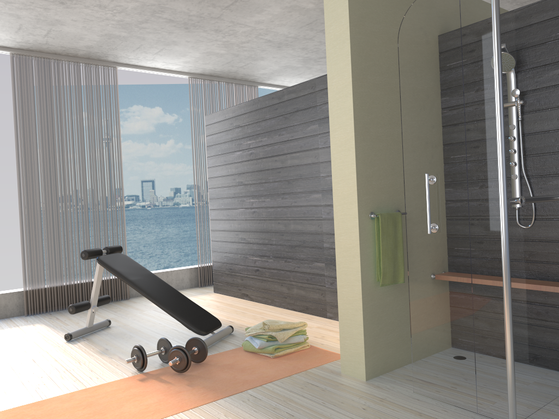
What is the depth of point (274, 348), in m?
3.456
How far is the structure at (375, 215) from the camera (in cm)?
291.0
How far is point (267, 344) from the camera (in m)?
3.482
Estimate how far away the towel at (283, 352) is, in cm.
350.3
